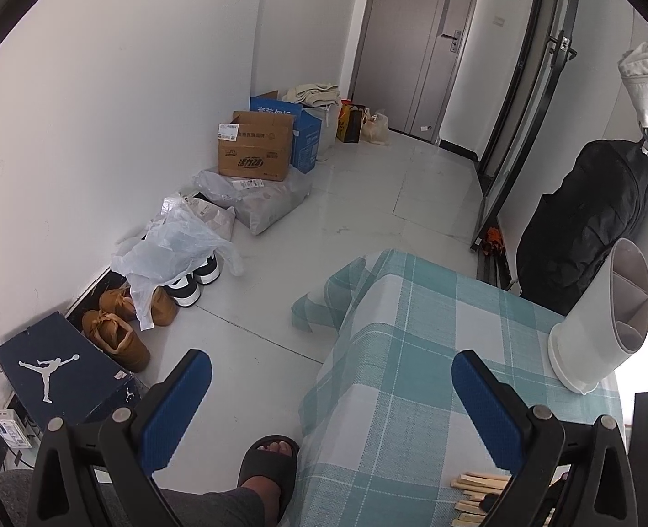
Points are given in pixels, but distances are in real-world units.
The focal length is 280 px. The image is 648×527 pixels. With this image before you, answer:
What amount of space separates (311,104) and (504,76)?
1.690 m

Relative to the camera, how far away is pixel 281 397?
23.49 inches

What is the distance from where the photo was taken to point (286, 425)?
55.1 centimetres

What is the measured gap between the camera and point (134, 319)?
0.625 meters

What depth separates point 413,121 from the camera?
2.138 metres

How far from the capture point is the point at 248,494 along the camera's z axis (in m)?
0.324

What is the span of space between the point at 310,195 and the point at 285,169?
21.9 cm

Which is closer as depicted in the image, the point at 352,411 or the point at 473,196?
the point at 352,411

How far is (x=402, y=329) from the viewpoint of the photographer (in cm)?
27.1

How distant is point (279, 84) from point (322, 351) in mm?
1316

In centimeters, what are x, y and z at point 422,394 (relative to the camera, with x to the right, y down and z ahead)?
(8.8, 11.6, 22.1)

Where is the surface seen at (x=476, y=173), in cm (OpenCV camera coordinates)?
(118.1, -71.1, 187.9)

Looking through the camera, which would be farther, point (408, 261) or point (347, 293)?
point (347, 293)

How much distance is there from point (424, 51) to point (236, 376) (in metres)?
2.488

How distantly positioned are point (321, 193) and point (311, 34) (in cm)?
105.6

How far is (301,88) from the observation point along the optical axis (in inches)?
47.70

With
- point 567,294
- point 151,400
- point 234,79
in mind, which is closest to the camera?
point 151,400

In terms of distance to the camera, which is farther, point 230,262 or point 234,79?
point 234,79

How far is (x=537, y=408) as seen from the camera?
0.189ft

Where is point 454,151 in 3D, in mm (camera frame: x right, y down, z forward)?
(1123, -985, 2129)

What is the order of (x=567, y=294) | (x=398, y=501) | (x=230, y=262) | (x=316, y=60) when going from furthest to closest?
(x=316, y=60)
(x=230, y=262)
(x=567, y=294)
(x=398, y=501)

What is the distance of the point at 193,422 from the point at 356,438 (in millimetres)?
509

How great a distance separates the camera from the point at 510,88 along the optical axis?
1386mm
